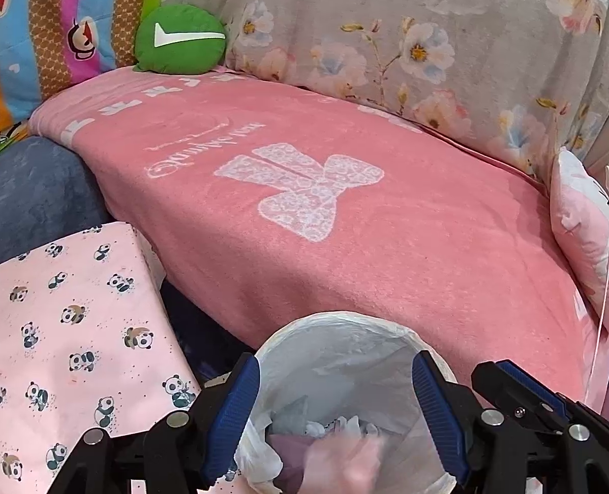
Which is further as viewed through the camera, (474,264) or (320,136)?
(320,136)

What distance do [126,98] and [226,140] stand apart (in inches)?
16.93

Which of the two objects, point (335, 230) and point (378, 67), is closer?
point (335, 230)

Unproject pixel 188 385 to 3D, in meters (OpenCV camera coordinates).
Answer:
(-0.118, 0.133, 0.272)

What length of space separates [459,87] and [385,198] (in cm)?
49.1

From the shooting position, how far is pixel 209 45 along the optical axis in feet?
3.056

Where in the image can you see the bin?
[330,335]

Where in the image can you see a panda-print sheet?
[25,350]

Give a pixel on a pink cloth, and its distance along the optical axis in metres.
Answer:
(345, 472), 0.314 metres

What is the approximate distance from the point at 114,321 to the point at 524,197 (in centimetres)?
87.1

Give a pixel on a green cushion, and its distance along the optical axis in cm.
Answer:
(180,38), 86.6 cm

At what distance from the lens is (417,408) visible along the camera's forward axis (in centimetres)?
34.2

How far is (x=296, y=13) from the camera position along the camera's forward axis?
78.0 centimetres

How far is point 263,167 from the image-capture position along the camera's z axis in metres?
0.506

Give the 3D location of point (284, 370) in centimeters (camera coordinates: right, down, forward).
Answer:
(-2.7, 15.5, 37.2)

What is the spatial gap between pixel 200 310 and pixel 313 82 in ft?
2.544

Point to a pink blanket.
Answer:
[330,208]

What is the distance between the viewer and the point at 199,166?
1.567 feet

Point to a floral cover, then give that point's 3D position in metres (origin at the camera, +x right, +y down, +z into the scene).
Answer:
(406, 35), at (0.255, -0.586, 0.679)

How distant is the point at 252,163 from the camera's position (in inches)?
20.05

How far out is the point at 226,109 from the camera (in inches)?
27.32

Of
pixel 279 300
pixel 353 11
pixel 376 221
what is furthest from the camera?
pixel 353 11

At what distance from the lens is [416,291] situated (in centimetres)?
36.6
